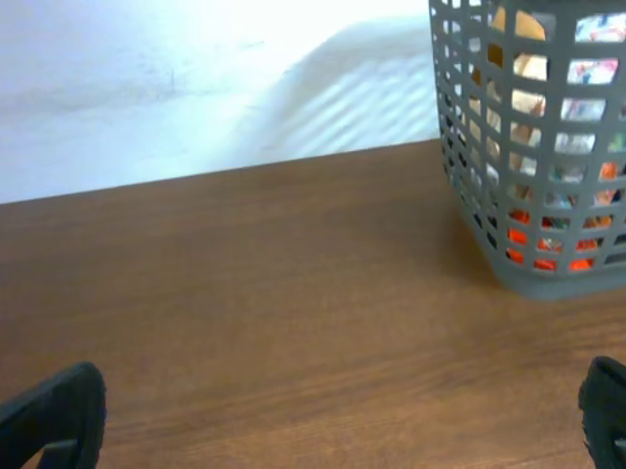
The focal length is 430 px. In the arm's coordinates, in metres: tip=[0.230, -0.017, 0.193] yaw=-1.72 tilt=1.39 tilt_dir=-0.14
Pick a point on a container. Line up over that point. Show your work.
Container: at (603, 155)
Where the gripper would land: below the picture
Error right in the picture ≈ 0.147 m
Error up in the picture ≈ 0.188 m
Picture right, in the arm's axes = (cos(yaw), sin(yaw)) = (cos(-1.72), sin(-1.72)) = (-0.149, -0.989)
Picture up, in the arm's axes = (-sin(yaw), cos(yaw)) = (0.989, -0.149)
Move = error right × picture right + error up × picture up = 0.147 × (-0.149, -0.989) + 0.188 × (0.989, -0.149) = (0.164, -0.173) m
Target = tip + move = (0.230, -0.017) + (0.164, -0.173) = (0.394, -0.190) m
Length of the move = √(0.164² + (-0.173)²) = 0.238 m
Lined up before moving (within 0.02 m)? 0.238 ≥ 0.02, so no
